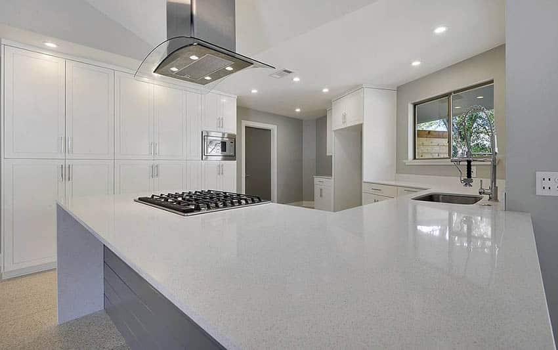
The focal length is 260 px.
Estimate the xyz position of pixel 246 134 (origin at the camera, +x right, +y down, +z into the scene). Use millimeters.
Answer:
(-726, -894, 5836)

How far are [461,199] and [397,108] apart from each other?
7.51 ft

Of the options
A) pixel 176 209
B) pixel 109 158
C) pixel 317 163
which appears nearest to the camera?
pixel 176 209

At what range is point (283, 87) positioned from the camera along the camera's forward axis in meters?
4.09

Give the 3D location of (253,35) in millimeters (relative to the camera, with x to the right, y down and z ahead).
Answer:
(-269, -1443, 2709)

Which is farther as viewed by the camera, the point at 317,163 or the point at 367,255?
the point at 317,163

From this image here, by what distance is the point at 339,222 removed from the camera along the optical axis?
3.51 feet

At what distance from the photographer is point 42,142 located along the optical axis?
2.69 meters

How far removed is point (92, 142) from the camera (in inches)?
118

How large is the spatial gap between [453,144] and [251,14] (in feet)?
9.39

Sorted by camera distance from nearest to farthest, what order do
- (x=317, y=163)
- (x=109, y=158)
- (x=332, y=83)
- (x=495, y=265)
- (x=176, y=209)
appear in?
(x=495, y=265) → (x=176, y=209) → (x=109, y=158) → (x=332, y=83) → (x=317, y=163)

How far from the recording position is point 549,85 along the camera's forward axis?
123 cm

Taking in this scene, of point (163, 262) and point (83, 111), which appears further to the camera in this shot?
point (83, 111)

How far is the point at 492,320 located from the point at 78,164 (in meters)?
3.60

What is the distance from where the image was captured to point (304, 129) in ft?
22.5

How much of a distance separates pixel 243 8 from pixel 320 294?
2.67 meters

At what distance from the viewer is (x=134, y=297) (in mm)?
1391

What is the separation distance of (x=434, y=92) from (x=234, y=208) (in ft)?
10.9

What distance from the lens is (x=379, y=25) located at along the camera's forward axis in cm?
234

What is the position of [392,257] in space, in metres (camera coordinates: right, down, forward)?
(0.29, 0.21, 0.67)

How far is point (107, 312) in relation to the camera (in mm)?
1928

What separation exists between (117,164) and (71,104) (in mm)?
784
